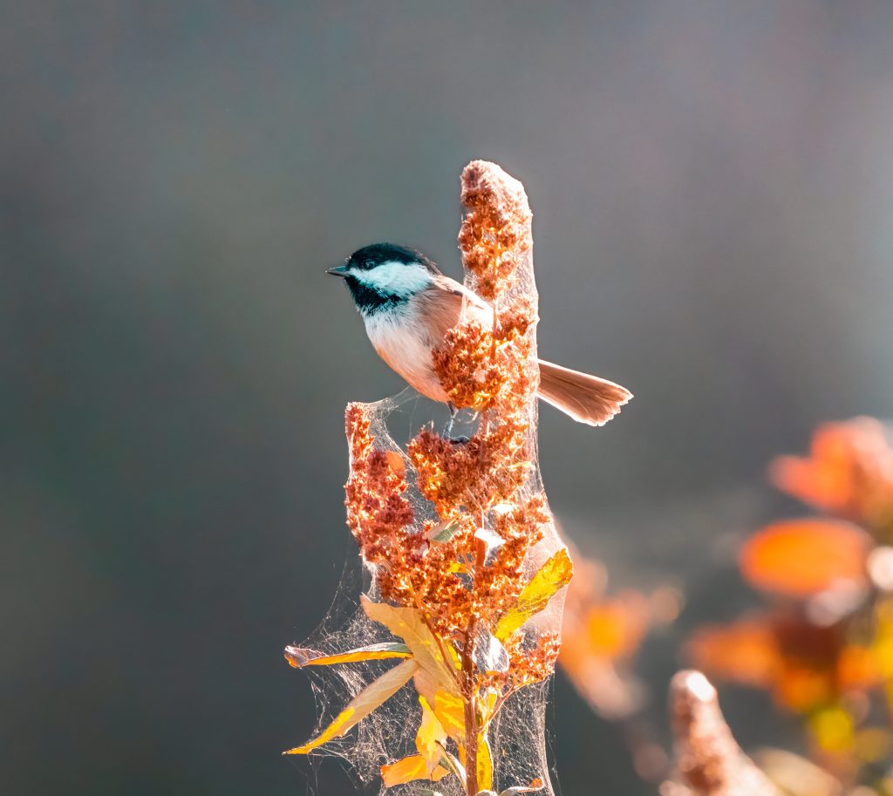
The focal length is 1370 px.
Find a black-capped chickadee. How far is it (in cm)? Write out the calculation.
Pixel: (434, 310)
Endpoints: (332, 268), (610, 418)
Size in pixels = sqrt((610 - 332)^2 + (418 - 268)^2) = 316 px
Physical size: about 13.4 cm
Depth = focal length * physical size / size in pixels = 1370 * 13.4 / 316 = 58.1 cm
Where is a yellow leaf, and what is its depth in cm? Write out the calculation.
Pixel: (363, 705)
Endpoints: (282, 753), (416, 664)
Size in pixels = sqrt((416 - 282)^2 + (753 - 664)^2) = 161 px
Physical size: about 5.4 cm
Depth = focal length * physical size / size in pixels = 1370 * 5.4 / 161 = 46.0 cm
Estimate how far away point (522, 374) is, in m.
0.477
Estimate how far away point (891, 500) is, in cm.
36.5
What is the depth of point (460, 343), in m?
0.468
